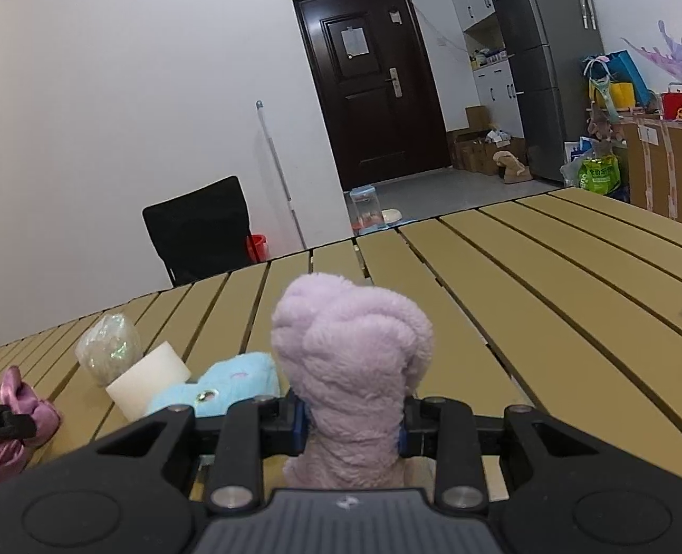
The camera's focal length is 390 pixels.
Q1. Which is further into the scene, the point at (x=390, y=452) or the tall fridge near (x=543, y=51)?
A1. The tall fridge near (x=543, y=51)

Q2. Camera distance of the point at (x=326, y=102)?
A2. 3.61 m

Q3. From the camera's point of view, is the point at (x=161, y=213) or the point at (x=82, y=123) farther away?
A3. The point at (x=82, y=123)

